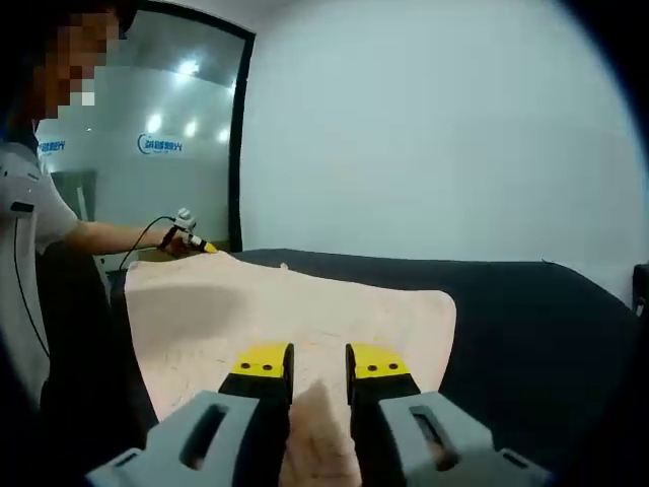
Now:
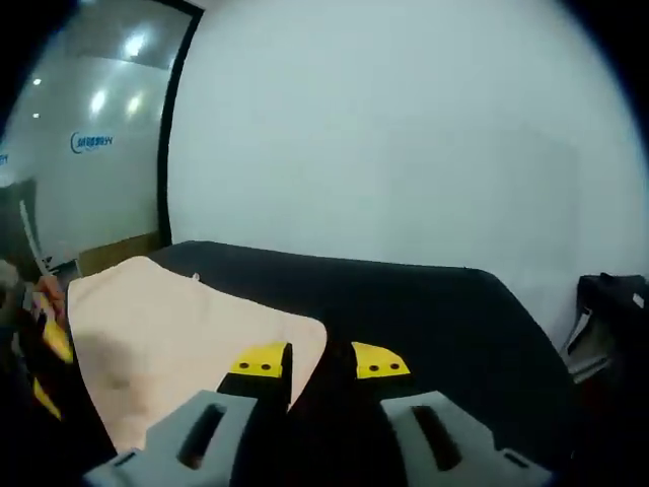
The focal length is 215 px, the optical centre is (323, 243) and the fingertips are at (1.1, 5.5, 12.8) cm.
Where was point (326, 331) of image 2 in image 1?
[452, 305]
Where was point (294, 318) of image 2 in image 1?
[410, 294]
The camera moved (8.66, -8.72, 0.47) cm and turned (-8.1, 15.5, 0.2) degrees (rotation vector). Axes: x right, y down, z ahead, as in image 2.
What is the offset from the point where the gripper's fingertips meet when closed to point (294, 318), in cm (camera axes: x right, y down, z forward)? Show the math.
Match in image 1: (410, 294)
Lens distortion: small
Corrected for the turn = (410, 294) rotated by (8.1, -15.5, -0.2) degrees = (347, 260)
Disparity in y = 260 − 318 = -58 px
Pixels from centre = 260 − 243 = 17 px
Depth = (focal length × move down − pixels from centre × move ahead) ÷ disparity = (215 × (-8.72) − 17 × 0.47) ÷ (-58) = (-1874.8 − 7.99) ÷ (-58) = -1882.79 ÷ (-58) = 32.5 cm
Right of the camera ≈ -4.6 cm
Down from the camera ≈ 11.9 cm
Offset = (right, down, depth) − fingertips = (-4.6, 11.9, 32.5) − (1.1, 5.5, 12.8) = (-5.7, 6.4, 19.7) cm
Between the fingers? no
